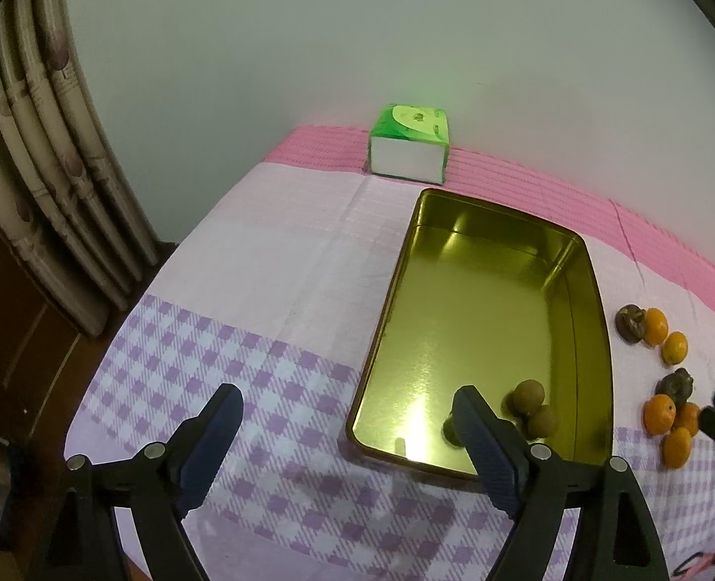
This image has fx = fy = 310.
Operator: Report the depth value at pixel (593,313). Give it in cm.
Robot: 20.4 cm.
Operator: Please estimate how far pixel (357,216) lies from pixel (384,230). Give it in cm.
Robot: 3.5 cm.
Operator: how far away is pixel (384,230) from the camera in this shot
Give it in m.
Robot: 0.306 m.
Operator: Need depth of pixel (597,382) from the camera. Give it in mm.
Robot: 172 mm.
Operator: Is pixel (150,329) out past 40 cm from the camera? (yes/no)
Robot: No.
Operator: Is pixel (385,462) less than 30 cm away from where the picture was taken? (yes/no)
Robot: Yes.
